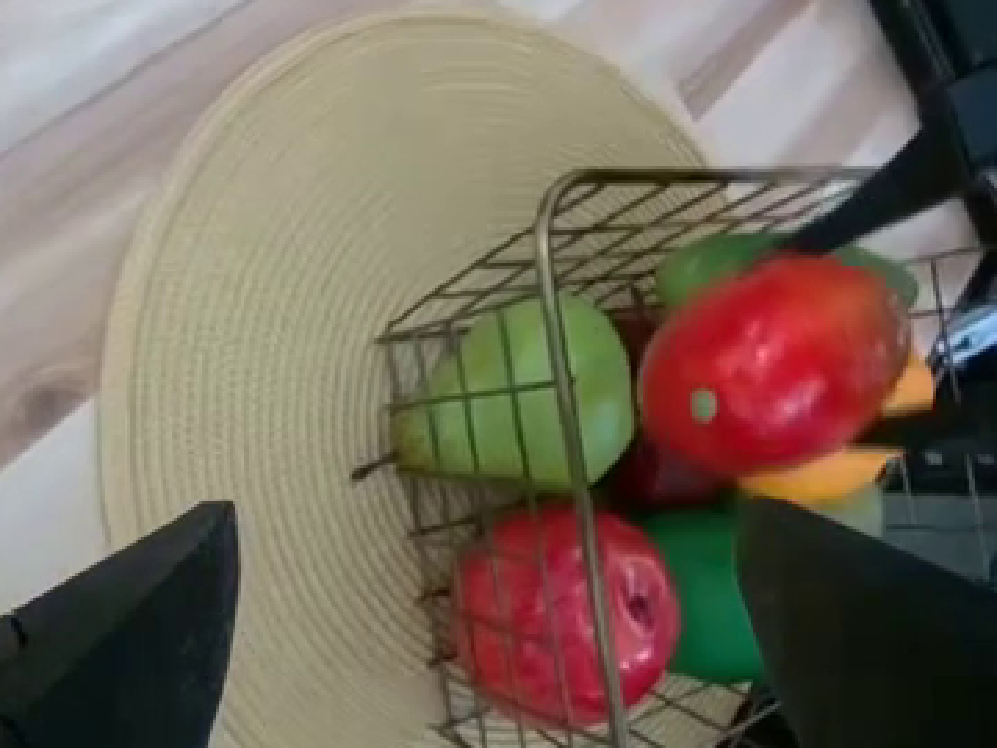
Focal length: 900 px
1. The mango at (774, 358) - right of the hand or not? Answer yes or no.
yes
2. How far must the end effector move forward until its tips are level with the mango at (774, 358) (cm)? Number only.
12.8
